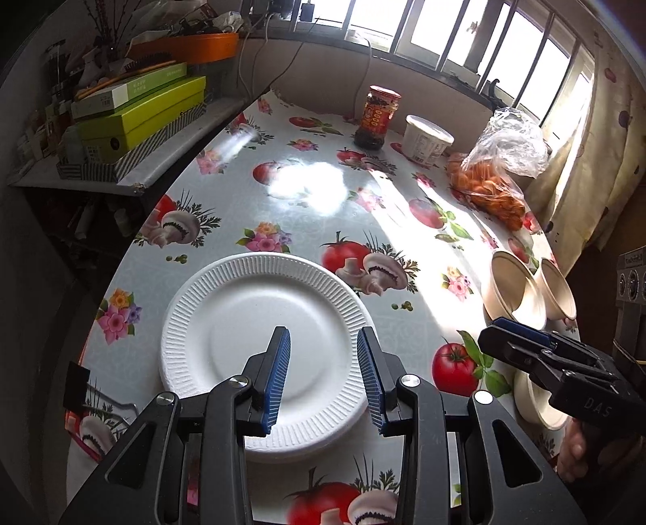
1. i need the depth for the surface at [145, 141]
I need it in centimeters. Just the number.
31.0
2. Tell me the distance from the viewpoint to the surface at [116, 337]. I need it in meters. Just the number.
0.169
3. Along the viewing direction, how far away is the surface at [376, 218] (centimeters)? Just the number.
33.4
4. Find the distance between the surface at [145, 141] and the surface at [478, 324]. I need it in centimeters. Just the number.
58.9
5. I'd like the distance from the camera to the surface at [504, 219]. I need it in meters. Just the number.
0.439
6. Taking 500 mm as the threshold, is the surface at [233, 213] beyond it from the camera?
no
